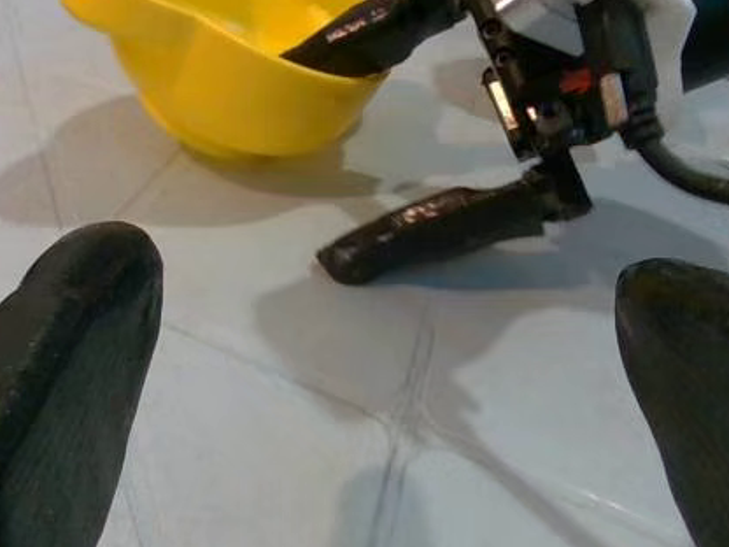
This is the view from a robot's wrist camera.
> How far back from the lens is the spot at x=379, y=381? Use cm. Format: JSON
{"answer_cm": 19.2}
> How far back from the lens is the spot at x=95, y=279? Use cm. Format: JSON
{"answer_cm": 7.9}
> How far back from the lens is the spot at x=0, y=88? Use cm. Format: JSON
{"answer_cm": 30.0}
